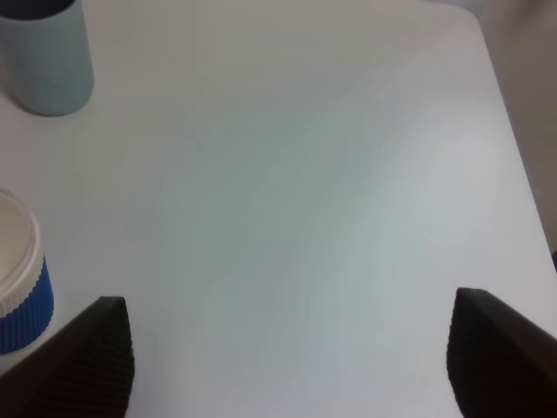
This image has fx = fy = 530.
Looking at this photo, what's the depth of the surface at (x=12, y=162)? 45.1 cm.
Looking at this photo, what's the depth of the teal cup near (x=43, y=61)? 43.6 cm.
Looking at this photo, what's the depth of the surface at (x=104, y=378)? 11.0 cm.
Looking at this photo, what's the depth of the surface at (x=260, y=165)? 48.6 cm.
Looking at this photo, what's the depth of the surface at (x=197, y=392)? 35.1 cm.
